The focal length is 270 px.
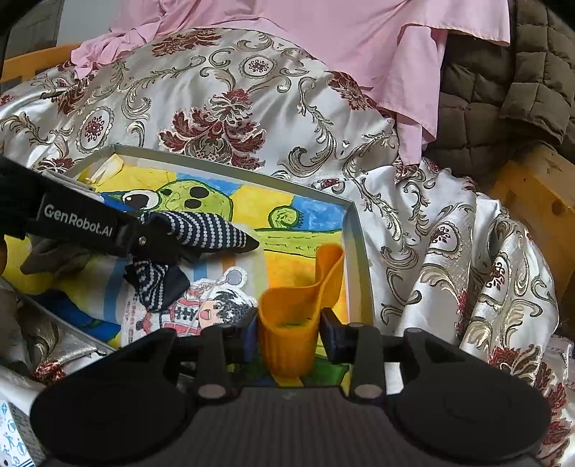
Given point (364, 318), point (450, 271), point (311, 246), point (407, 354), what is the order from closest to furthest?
point (407, 354) → point (364, 318) → point (450, 271) → point (311, 246)

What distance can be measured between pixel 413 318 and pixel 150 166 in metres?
0.350

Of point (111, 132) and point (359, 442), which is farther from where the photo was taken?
point (111, 132)

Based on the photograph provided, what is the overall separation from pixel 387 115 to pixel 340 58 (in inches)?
12.81

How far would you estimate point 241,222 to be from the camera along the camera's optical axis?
0.924 feet

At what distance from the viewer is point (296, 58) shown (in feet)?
1.352

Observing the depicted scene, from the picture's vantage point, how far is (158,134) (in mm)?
332

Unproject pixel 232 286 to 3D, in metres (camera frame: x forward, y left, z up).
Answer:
(0.179, 0.040, -0.025)

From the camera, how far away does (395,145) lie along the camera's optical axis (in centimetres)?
43.3

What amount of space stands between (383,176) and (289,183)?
145 millimetres

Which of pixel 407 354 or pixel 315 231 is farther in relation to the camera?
pixel 315 231

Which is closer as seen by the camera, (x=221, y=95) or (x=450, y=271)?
(x=450, y=271)

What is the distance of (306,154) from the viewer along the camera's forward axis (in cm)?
37.3

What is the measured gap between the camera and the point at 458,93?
16.36 inches

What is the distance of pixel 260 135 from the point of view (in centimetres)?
36.1

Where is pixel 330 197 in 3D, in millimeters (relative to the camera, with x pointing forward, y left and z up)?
(318, -48, 64)

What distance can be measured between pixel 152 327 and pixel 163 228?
6.1 centimetres

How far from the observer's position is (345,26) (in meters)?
0.569

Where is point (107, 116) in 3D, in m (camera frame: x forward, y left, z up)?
(0.301, 0.282, 0.205)

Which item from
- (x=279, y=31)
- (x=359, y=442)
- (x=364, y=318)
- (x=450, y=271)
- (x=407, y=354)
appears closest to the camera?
(x=359, y=442)

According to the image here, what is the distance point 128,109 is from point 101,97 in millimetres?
71

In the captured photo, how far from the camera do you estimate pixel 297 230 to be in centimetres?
29.4

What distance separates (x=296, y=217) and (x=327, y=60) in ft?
1.932
